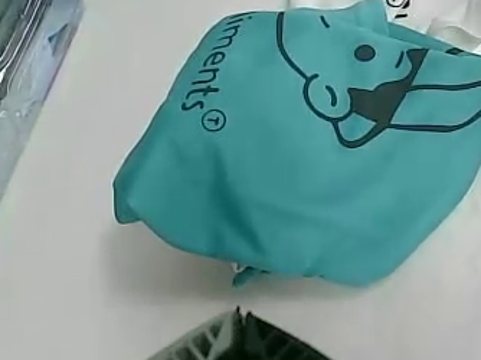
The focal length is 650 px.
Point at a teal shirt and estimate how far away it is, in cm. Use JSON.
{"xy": [316, 137], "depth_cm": 31.1}
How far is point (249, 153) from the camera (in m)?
0.309
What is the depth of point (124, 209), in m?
0.322
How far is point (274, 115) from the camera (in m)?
0.313
